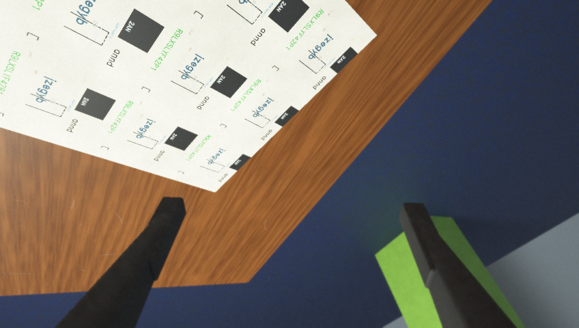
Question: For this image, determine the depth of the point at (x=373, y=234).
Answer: ~251.6 cm

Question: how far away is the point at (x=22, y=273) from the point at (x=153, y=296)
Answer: ~222.9 cm

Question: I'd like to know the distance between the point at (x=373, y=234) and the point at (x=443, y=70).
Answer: ~144.8 cm

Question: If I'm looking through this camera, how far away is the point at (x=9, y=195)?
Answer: ~27.1 cm

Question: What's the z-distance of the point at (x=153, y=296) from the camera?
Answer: ~232.2 cm

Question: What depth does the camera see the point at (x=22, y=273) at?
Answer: ~35.6 cm

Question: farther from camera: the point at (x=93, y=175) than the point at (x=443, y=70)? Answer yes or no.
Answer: no

